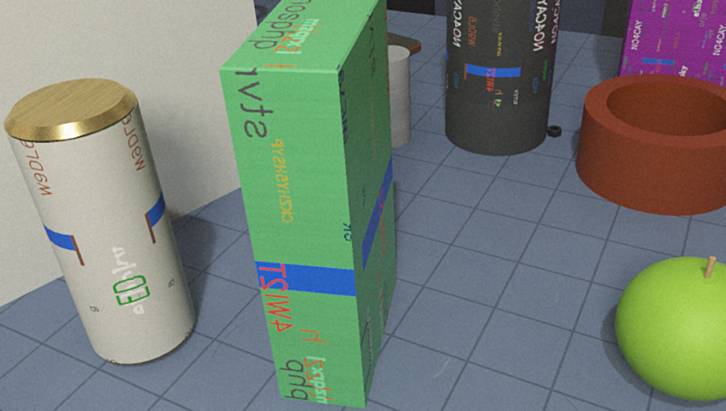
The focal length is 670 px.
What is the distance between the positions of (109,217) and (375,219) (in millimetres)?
113

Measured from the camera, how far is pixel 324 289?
268 millimetres

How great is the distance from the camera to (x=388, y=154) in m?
0.32

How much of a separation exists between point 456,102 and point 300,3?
8.94 inches

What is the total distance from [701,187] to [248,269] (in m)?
0.27

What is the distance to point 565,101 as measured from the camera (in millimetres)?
545

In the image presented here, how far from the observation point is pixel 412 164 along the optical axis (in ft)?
1.57

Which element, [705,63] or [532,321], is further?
[705,63]

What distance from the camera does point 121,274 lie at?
30.0 centimetres

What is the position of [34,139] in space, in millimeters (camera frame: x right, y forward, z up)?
(-127, 260, 25)

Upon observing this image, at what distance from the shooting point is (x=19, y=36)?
33.0 cm

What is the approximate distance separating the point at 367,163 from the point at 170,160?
7.55 inches

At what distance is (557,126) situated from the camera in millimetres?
502

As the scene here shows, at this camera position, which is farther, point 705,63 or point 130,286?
point 705,63

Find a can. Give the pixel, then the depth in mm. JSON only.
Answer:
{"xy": [104, 215], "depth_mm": 283}

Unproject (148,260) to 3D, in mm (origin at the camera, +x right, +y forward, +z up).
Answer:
(-97, 306, -25)

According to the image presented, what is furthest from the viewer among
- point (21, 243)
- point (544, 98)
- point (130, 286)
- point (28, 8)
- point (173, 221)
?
point (544, 98)

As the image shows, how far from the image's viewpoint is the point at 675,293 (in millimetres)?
278
